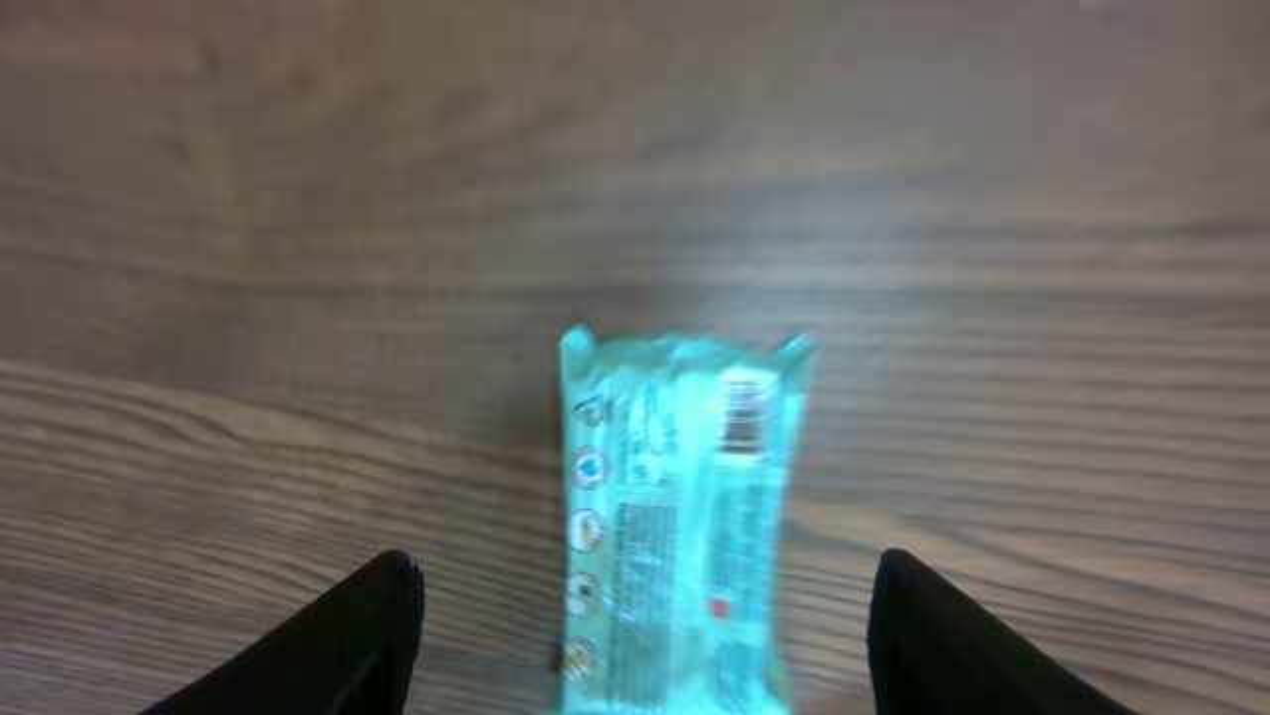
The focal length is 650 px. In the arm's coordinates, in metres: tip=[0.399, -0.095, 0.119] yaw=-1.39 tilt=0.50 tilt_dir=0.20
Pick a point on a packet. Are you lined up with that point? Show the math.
Packet: at (685, 404)
Going straight down, the gripper lands at: (636, 484)
Error right in the picture ≈ 0.016 m
Error up in the picture ≈ 0.025 m
Picture right, in the arm's axes = (cos(yaw), sin(yaw)) = (cos(-1.39), sin(-1.39)) = (0.180, -0.984)
Picture up, in the arm's axes = (-sin(yaw), cos(yaw)) = (0.984, 0.180)
Move = error right · picture right + error up · picture up = 0.016 · (0.180, -0.984) + 0.025 · (0.984, 0.180) = (0.027, -0.011) m
Target = tip + move = (0.399, -0.095) + (0.027, -0.011) = (0.426, -0.106) m
Length of the move = √(0.027² + (-0.011)²) = 0.029 m
Lined up (within 0.02 m)? 0.029 ≥ 0.02, so no
